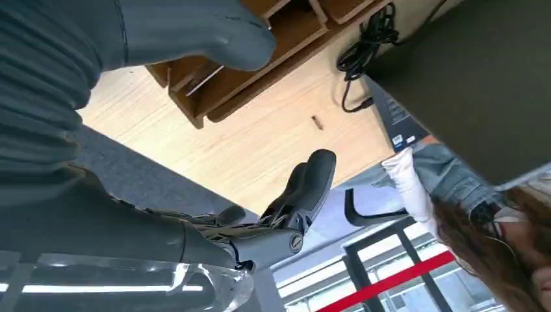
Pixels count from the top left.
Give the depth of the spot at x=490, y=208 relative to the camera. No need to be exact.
77 centimeters
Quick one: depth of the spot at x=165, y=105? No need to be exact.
33 centimeters
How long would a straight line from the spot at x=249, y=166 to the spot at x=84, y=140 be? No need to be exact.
98 centimeters
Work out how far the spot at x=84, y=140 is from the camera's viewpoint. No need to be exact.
112 centimeters
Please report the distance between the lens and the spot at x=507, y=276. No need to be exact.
69 centimeters
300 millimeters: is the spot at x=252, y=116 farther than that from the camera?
yep
